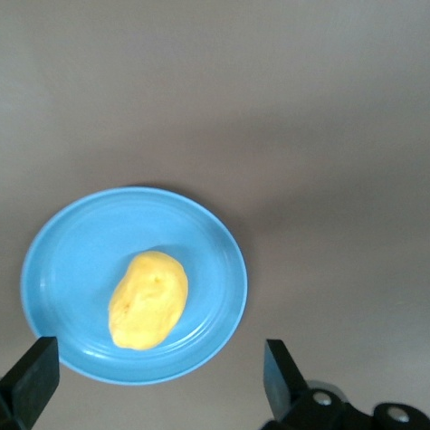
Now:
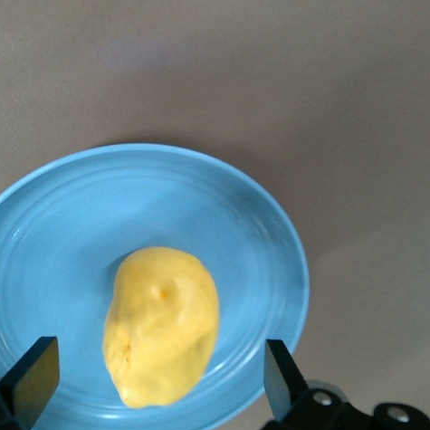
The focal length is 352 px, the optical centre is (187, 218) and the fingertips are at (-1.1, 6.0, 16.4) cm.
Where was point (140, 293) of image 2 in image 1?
[144, 276]
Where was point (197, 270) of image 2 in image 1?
[180, 271]
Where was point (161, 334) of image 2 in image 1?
[150, 302]
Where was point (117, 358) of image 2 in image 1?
[119, 310]
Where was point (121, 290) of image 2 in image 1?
[132, 271]
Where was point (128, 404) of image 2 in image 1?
[115, 341]
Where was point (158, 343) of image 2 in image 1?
[147, 307]
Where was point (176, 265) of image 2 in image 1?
[168, 265]
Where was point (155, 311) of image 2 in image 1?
[149, 288]
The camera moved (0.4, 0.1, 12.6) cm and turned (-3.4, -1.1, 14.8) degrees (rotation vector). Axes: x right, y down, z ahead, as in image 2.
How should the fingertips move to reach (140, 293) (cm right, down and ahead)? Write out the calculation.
In image 1: (144, 276)
Lens distortion: small
Without the rotation = (144, 276) rotated by (3.4, 1.1, -14.8) degrees = (165, 263)
Shift in y = 263 − 293 = -30 px
Pixels from centre = 263 − 218 = 45 px
Depth = (focal length × move down − pixels from centre × move ahead) ÷ shift = (352 × 0.1 − 45 × 12.6) ÷ (-30) = (35.2 − 567) ÷ (-30) = -531.8 ÷ (-30) = 17.7 cm
Right of the camera = (x − centre x) × depth ÷ focal length = (140 − 187) × 17.7 ÷ 352 = -2.4 cm
Down from the camera = (y − centre y) × depth ÷ focal length = (293 − 218) × 17.7 ÷ 352 = 3.8 cm
Offset = (right, down, depth) − fingertips = (-2.4, 3.8, 17.7) − (-1.1, 6.0, 16.4) = (-1.3, -2.2, 1.3) cm
Is that point where the fingertips would close? no
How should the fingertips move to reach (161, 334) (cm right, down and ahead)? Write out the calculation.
In image 1: (150, 302)
Lens distortion: small
Without the rotation = (150, 302) rotated by (3.4, 1.1, -14.8) degrees = (177, 286)
Shift in y = 286 − 334 = -48 px
Pixels from centre = 286 − 218 = 68 px
Depth = (focal length × move down − pixels from centre × move ahead) ÷ shift = (352 × 0.1 − 68 × 12.6) ÷ (-48) = (35.2 − 856.8) ÷ (-48) = -821.6 ÷ (-48) = 17.1 cm
Right of the camera = (x − centre x) × depth ÷ focal length = (161 − 187) × 17.1 ÷ 352 = -1.3 cm
Down from the camera = (y − centre y) × depth ÷ focal length = (334 − 218) × 17.1 ÷ 352 = 5.6 cm
Offset = (right, down, depth) − fingertips = (-1.3, 5.6, 17.1) − (-1.1, 6.0, 16.4) = (-0.2, -0.4, 0.7) cm
Is that point where the fingertips would close? maybe
